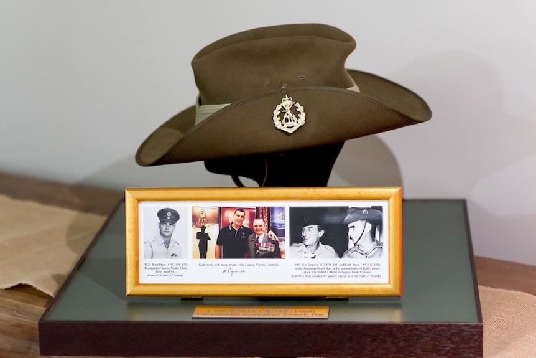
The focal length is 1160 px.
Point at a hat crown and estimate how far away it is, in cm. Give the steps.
Location: (272, 61)
Opposite edges: (194, 75), (354, 47)
Size in pixels = sqrt((354 - 194)^2 + (75 - 47)^2) = 162 px
Real size: about 20.0 cm
Depth = focal length * real size / size in pixels = 1160 * 20.0 / 162 = 143.2 cm
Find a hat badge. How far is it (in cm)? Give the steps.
Location: (288, 115)
Opposite edges: (287, 95), (290, 132)
Size in pixels = sqrt((290 - 287)^2 + (132 - 95)^2) = 37 px
Real size: about 4.4 cm
Depth = focal length * real size / size in pixels = 1160 * 4.4 / 37 = 137.9 cm
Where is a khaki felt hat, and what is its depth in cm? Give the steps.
Location: (280, 98)
Opposite edges: (140, 146), (421, 98)
Size in pixels = sqrt((421 - 140)^2 + (146 - 98)^2) = 285 px
Real size: about 34.8 cm
Depth = focal length * real size / size in pixels = 1160 * 34.8 / 285 = 141.6 cm
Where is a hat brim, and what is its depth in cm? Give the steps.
Location: (262, 132)
Opposite edges: (138, 149), (421, 99)
Size in pixels = sqrt((421 - 138)^2 + (149 - 99)^2) = 287 px
Real size: about 34.4 cm
Depth = focal length * real size / size in pixels = 1160 * 34.4 / 287 = 139.0 cm
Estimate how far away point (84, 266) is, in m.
1.535
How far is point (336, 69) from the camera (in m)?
1.419
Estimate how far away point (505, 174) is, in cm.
170.8
